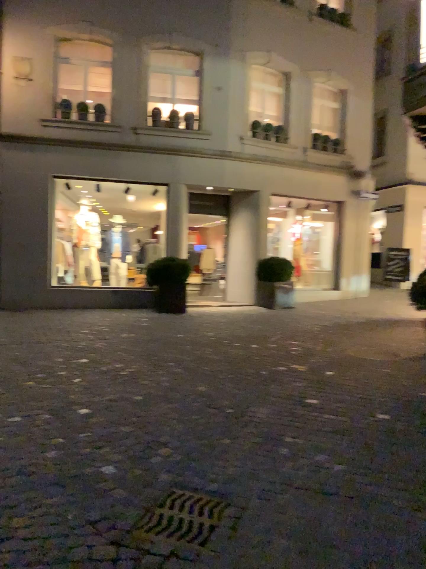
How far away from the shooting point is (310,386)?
4598mm

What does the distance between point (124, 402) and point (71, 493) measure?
1.48m

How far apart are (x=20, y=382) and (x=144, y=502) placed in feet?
7.48

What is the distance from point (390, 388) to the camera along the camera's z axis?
4547mm

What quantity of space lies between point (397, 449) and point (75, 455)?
216cm

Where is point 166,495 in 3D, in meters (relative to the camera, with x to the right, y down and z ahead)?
(-0.25, 1.21, 2.62)

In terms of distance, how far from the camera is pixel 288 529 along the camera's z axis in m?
2.31

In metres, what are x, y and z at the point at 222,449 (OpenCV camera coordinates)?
(0.07, 1.17, 3.23)

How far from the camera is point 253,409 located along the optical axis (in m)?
4.00

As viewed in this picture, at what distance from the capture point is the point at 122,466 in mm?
2916

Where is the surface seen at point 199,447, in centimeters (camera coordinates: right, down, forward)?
(-9, 117, 326)

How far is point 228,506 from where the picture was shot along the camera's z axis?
252 centimetres

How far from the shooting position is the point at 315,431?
3547 millimetres

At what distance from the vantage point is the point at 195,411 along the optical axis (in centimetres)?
392

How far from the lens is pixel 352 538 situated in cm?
223
